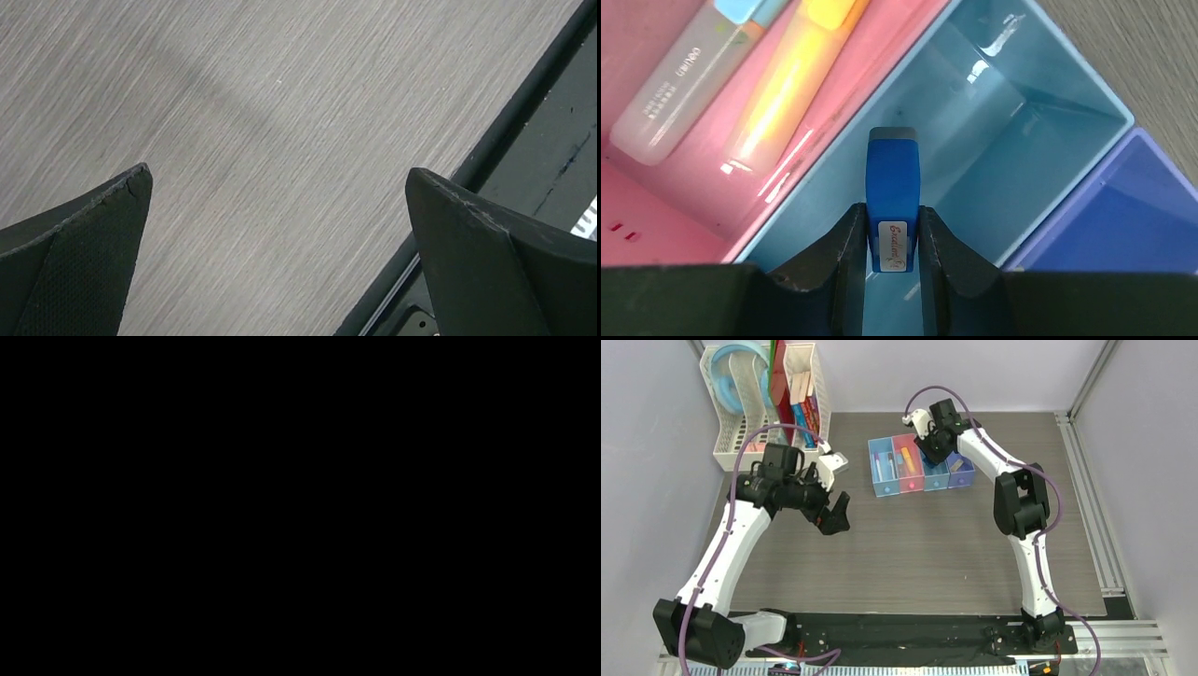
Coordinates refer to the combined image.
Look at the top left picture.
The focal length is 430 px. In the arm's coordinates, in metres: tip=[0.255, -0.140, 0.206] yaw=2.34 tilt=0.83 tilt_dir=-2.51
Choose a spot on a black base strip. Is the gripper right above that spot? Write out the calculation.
Black base strip: at (583, 141)
Where the gripper would land: (249, 129)
Gap right in the image ≈ 0.314 m
Gap up in the image ≈ -0.017 m
Image right, in the arm's axes = (cos(yaw), sin(yaw)) = (cos(2.34), sin(2.34)) = (-0.696, 0.718)
Image up, in the arm's axes = (-sin(yaw), cos(yaw)) = (-0.718, -0.696)
Move = gap right × image right + gap up × image up = 0.314 × (-0.696, 0.718) + (-0.017) × (-0.718, -0.696) = (-0.206, 0.237) m
New position = tip + move = (0.255, -0.140) + (-0.206, 0.237) = (0.049, 0.097) m
Length of the move = √((-0.206)² + 0.237²) = 0.314 m
Lined up (within 0.02 m)? 0.314 ≥ 0.02, so no
